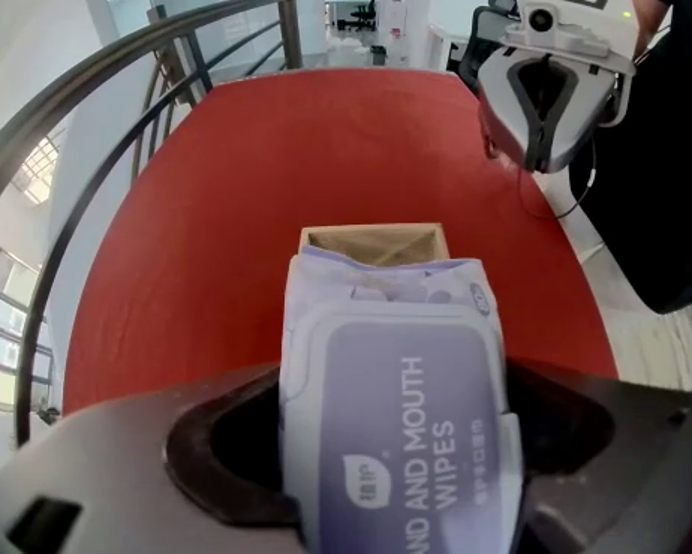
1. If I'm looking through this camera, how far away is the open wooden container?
19.1 centimeters
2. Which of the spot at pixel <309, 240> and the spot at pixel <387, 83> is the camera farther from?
the spot at pixel <387, 83>
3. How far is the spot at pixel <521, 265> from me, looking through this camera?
23.1 centimeters
